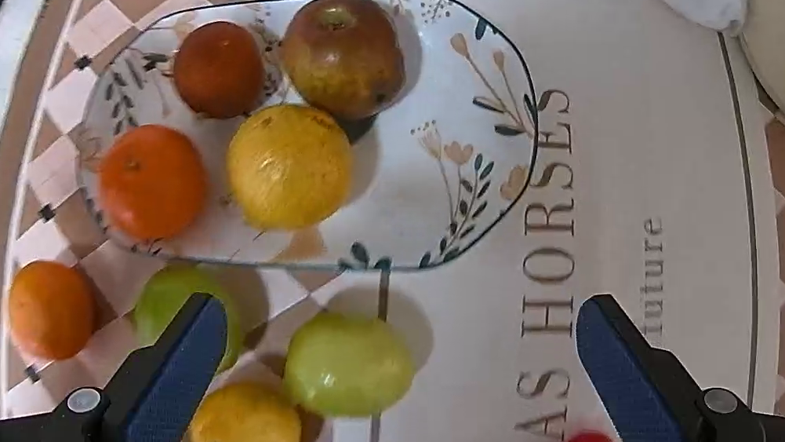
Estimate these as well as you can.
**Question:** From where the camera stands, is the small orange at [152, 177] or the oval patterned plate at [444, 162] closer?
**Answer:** the small orange

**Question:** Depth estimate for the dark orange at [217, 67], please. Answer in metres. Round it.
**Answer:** approx. 0.23m

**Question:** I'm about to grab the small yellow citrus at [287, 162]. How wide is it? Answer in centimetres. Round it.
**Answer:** approx. 6cm

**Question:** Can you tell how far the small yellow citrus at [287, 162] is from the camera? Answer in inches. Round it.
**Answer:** approx. 8in

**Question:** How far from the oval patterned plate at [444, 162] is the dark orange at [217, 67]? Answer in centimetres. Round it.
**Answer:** approx. 13cm

